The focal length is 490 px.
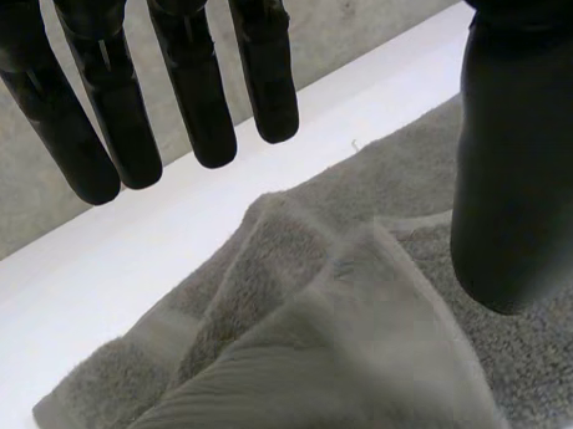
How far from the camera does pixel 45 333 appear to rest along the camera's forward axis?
0.395 m

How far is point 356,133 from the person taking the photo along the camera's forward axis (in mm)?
522

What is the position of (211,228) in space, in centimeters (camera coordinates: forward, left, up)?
(45.5, 7.1, -1.3)

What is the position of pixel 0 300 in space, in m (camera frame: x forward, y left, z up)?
(0.494, 0.303, -0.091)

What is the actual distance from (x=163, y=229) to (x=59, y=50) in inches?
11.18

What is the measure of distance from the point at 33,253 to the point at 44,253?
0.028 metres

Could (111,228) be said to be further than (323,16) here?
No

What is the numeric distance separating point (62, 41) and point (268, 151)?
28.8 cm

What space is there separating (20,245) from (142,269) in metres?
0.289

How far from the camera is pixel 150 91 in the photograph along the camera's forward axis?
65.7cm

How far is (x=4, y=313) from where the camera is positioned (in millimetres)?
458

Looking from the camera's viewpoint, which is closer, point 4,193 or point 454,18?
point 4,193

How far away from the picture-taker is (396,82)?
623 millimetres

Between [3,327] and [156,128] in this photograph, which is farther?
[156,128]

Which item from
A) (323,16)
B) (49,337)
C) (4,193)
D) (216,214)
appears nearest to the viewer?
(49,337)

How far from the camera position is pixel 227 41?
0.691 meters

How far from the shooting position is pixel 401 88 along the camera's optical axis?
1.960 feet

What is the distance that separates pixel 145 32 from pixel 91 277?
1.140 ft

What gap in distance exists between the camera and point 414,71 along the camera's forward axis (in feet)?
2.087

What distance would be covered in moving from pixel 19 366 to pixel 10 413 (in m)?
0.055

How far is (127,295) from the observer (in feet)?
1.316

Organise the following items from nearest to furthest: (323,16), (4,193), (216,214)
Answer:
(216,214) → (4,193) → (323,16)

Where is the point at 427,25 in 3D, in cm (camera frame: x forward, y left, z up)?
(80.6, -22.2, 29.8)
